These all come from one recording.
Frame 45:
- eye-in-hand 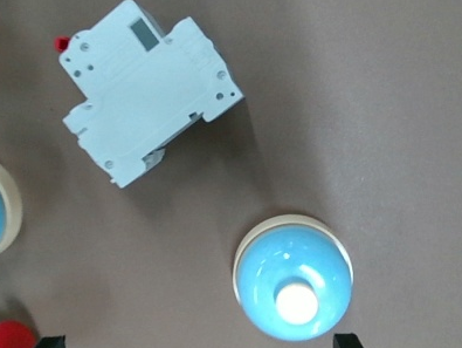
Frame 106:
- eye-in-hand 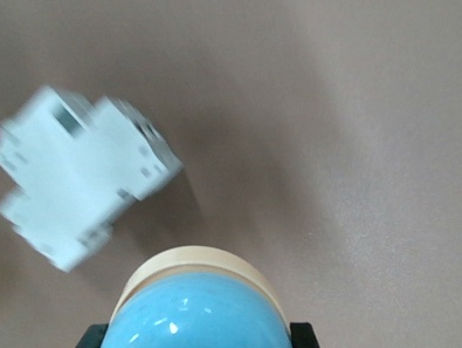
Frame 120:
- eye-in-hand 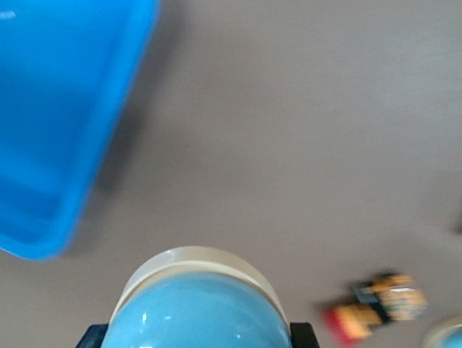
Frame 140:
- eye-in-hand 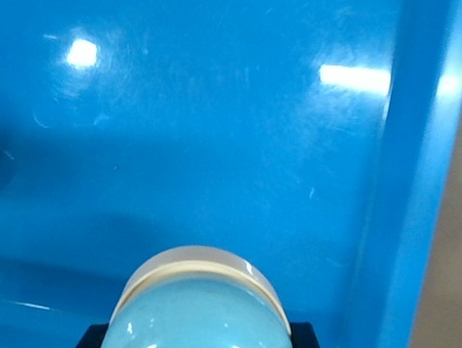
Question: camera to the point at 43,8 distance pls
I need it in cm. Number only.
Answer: 23.3

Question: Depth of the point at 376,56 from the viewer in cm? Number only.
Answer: 22.4

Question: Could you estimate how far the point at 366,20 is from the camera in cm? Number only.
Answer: 22.2

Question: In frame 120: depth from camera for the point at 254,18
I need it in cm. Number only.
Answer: 35.0

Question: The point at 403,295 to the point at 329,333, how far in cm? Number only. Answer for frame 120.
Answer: 8.2

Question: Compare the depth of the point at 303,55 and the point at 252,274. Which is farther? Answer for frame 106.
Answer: point at 303,55

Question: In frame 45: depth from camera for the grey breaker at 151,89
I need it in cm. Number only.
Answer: 20.6

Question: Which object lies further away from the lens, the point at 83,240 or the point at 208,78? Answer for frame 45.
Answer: point at 83,240

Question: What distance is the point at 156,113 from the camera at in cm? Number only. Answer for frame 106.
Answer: 23.9

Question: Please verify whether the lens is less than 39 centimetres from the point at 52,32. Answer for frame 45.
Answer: Yes.

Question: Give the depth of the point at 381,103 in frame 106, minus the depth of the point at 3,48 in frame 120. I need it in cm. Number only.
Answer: -14.2

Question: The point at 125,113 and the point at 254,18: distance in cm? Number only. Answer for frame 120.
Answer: 13.0

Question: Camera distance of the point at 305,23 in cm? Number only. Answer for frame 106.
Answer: 22.7

